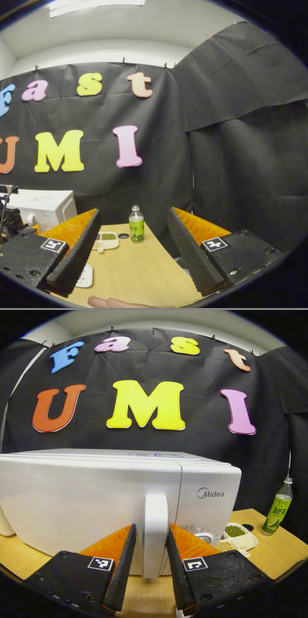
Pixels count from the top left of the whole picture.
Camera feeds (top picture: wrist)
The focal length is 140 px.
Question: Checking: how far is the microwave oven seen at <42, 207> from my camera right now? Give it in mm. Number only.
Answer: 298

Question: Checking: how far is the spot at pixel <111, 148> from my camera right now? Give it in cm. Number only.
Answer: 77.9

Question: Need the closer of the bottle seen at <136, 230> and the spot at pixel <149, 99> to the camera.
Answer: bottle seen at <136, 230>

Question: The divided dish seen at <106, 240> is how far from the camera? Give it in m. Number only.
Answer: 0.467

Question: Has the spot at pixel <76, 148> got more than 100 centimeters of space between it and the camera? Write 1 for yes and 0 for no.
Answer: 0

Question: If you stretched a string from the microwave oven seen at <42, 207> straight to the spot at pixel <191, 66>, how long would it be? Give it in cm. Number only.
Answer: 125.0

